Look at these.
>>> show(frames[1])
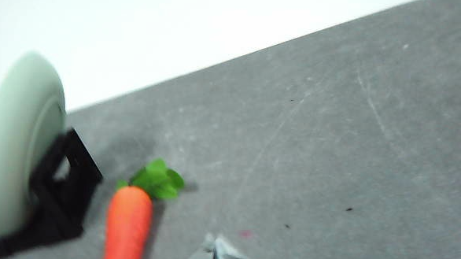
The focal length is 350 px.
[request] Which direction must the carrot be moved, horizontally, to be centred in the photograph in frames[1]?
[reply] right
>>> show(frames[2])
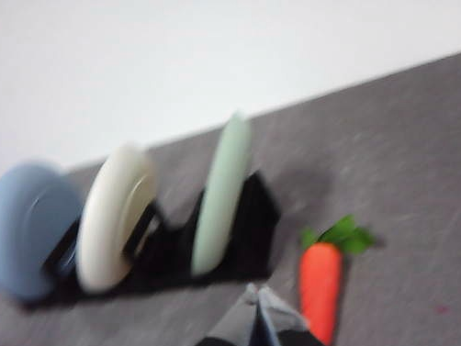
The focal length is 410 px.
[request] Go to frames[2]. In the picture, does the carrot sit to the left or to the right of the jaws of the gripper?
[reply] right
